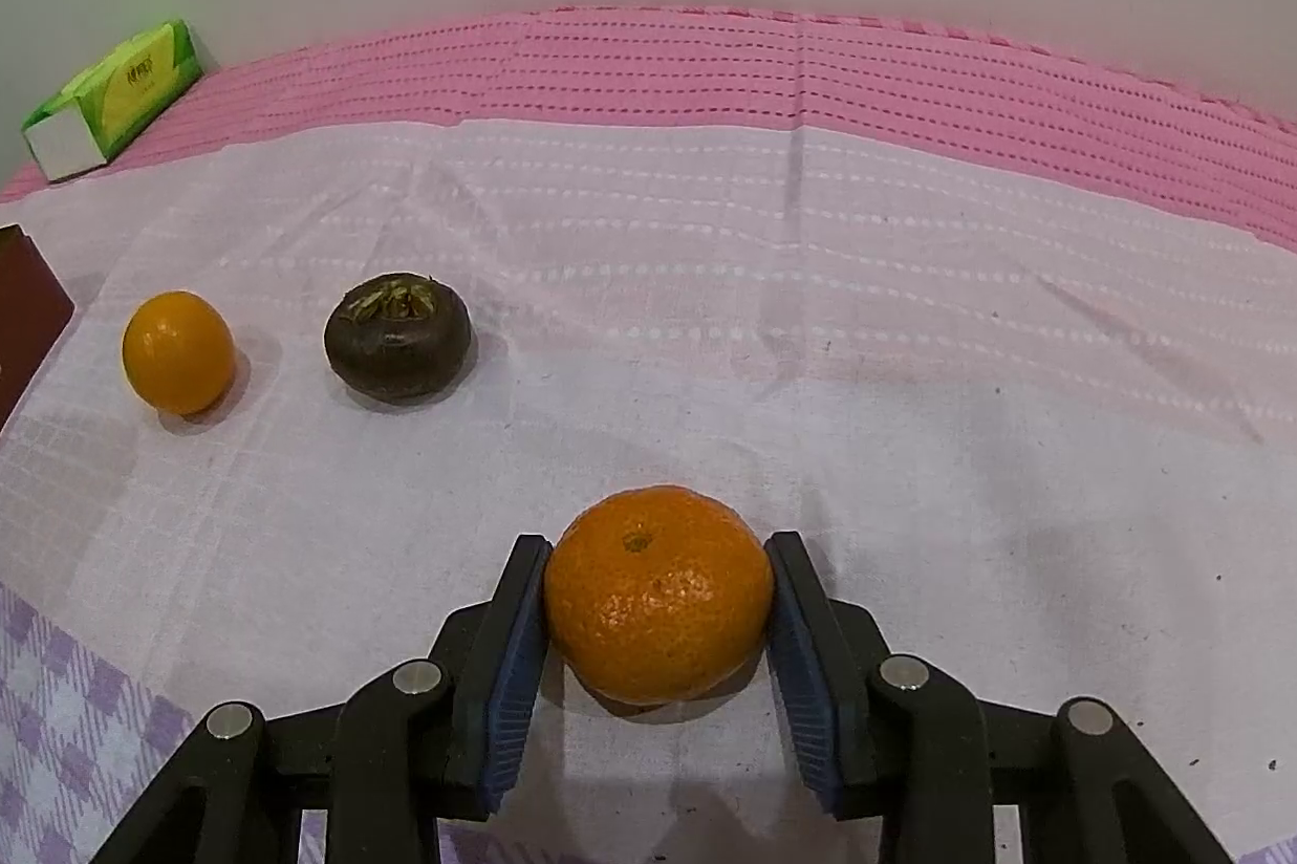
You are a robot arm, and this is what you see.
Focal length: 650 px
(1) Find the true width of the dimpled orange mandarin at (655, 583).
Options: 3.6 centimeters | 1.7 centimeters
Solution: 3.6 centimeters
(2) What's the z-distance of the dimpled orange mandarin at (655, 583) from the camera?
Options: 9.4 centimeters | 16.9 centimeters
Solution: 9.4 centimeters
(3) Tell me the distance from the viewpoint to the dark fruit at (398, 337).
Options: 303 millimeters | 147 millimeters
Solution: 147 millimeters
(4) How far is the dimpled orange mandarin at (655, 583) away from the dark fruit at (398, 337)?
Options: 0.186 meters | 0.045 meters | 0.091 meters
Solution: 0.091 meters
